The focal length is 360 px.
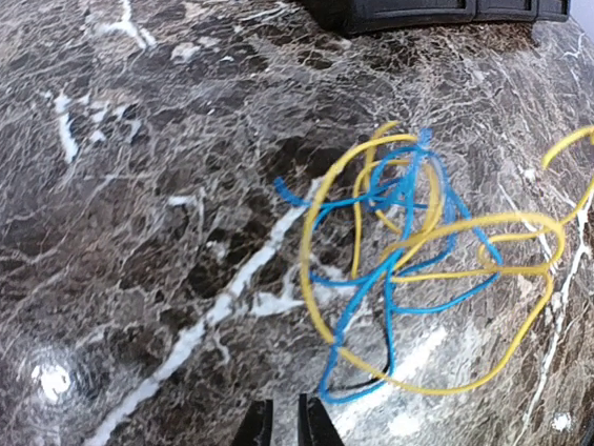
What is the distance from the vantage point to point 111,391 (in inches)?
4.29

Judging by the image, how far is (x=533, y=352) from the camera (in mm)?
164

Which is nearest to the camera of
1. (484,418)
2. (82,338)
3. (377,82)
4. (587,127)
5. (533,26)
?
(82,338)

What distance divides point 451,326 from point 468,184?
3.13 inches

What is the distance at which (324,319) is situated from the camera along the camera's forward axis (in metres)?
0.140

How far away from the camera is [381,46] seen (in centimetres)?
20.4

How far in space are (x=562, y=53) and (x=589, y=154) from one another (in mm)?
157

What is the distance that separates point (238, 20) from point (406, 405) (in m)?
0.212

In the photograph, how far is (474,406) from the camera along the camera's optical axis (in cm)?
14.5

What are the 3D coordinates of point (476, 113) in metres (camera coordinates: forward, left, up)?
(0.210, -0.119, 0.072)

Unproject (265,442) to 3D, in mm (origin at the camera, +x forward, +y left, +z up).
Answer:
(74, 7, -51)

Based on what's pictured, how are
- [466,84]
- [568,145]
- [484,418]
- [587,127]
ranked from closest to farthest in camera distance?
1. [484,418]
2. [466,84]
3. [568,145]
4. [587,127]

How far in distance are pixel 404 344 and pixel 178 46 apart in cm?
17.9

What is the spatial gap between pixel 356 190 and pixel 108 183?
0.108 metres

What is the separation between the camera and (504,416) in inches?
5.81

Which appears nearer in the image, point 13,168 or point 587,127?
point 13,168

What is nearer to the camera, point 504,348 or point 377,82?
point 504,348

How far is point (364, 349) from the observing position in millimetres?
140

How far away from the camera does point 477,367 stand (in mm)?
152

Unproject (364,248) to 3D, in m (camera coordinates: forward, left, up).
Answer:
(0.155, -0.029, -0.011)

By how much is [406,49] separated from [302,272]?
16.4cm

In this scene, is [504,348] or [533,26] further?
[533,26]

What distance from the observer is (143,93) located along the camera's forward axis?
0.150 metres
